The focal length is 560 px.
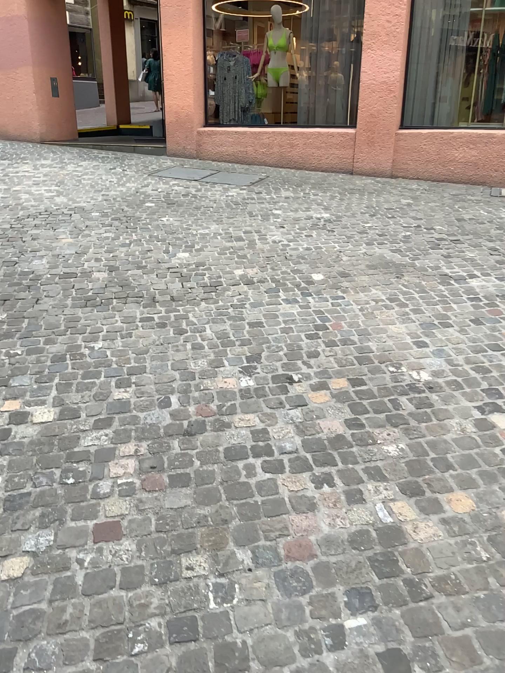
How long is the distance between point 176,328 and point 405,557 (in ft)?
6.17

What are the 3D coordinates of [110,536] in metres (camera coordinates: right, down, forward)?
(-0.47, 0.69, 1.87)

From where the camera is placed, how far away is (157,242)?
183 inches

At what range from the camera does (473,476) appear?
7.00ft

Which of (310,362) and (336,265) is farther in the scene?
(336,265)

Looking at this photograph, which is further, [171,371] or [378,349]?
[378,349]

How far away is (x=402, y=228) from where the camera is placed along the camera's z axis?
500cm

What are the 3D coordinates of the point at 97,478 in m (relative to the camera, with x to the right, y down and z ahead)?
(-0.58, 0.57, 2.12)

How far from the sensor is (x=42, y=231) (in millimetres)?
4785

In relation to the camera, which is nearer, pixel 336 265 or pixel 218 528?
pixel 218 528

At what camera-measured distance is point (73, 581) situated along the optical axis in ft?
5.61

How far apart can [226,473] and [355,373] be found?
0.96 m

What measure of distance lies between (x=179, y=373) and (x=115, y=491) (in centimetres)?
84

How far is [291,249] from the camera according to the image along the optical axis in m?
4.50

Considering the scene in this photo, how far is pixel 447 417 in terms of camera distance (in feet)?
8.13

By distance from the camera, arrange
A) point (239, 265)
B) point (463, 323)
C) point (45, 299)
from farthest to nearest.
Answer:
1. point (239, 265)
2. point (45, 299)
3. point (463, 323)

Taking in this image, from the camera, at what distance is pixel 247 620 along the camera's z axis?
5.23 feet

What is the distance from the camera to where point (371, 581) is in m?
1.71

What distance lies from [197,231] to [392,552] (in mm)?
3579

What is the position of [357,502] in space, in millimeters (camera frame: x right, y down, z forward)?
(383, 623, 2016)

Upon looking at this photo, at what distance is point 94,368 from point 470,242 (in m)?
3.35

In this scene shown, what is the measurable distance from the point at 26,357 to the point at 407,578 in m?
2.15

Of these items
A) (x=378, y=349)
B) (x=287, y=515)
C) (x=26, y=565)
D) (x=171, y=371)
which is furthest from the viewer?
(x=378, y=349)
